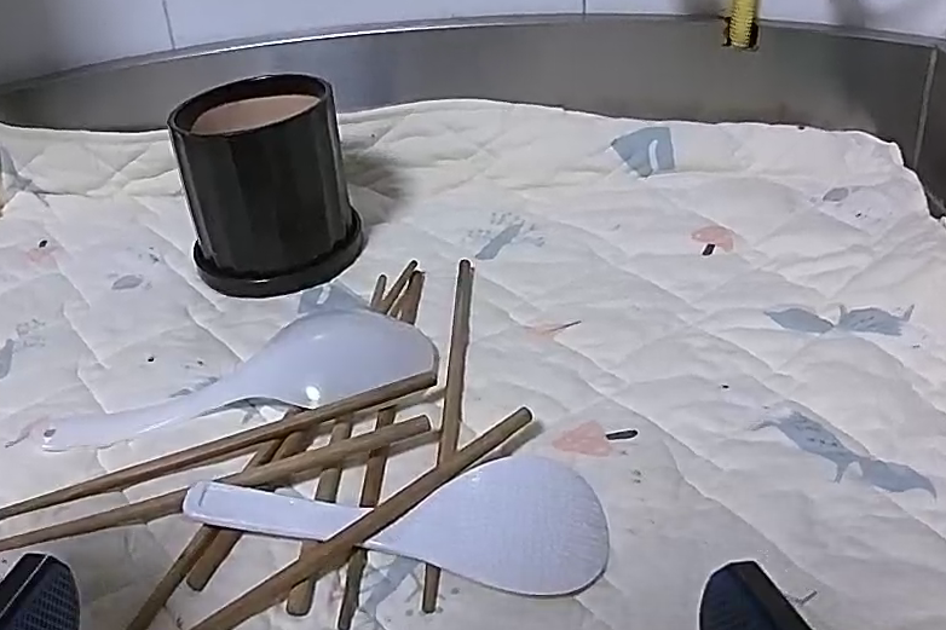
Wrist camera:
Sliding the black utensil pot near (257, 146) straight sideways out of the frame, which way is the longer trip, right or left?
right

If only the left half of the picture were blacked out, would the black utensil pot near (257, 146) be mostly blacked out too?
yes

Would the white spoon near (317, 359) have to move rightward in the picture to reach its centre?
yes

